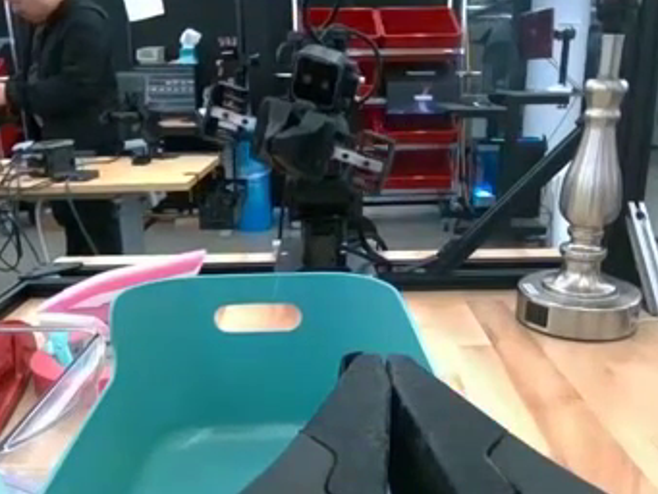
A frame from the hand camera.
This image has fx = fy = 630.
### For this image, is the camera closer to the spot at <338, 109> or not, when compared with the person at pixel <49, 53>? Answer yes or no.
Yes.

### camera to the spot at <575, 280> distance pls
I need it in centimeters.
Seen from the camera, the spot at <575, 280> lies at a depth of 64.8 centimeters.

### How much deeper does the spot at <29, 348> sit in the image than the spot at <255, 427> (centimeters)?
Subtracting the depth of the spot at <255, 427> from that of the spot at <29, 348> gives 10.7 centimeters.

